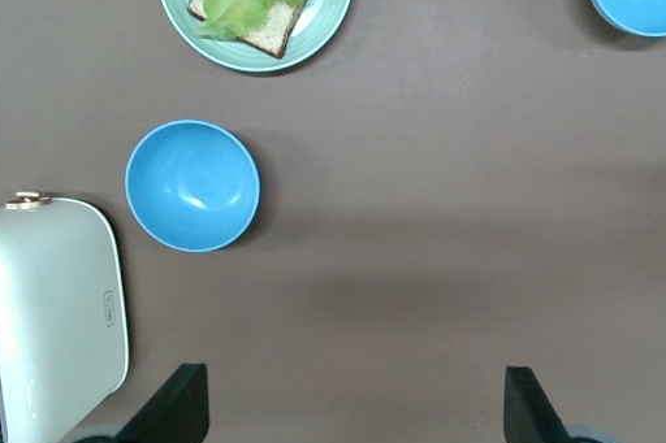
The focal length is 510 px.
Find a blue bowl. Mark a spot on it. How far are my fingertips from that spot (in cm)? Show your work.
Where the fingertips would meet: at (358, 377), depth ≈ 16.4 cm
Blue bowl: at (191, 174), depth ≈ 54.0 cm
Forward = object depth − fingertip depth = 54.0 − 16.4 = 37.6 cm
Right of the fingertips ≈ -20.3 cm
Down from the fingertips ≈ -7.6 cm
Total distance = √(forward² + right² + down²) = √(37.6² + (-20.3)² + (-7.6)²) = 43.4 cm
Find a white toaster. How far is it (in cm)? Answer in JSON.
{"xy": [50, 343], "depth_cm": 44.5}
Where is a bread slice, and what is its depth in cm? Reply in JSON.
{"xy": [272, 35], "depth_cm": 51.3}
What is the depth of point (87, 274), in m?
0.503
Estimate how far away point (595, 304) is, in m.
0.575
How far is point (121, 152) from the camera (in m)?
0.551
